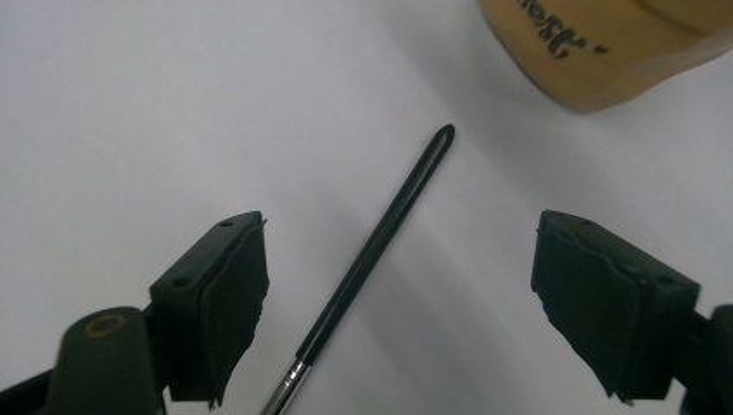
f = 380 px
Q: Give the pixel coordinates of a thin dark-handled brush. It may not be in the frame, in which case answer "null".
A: (372, 251)
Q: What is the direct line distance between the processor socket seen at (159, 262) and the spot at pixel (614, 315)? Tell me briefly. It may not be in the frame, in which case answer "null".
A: null
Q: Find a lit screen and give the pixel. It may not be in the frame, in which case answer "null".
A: null
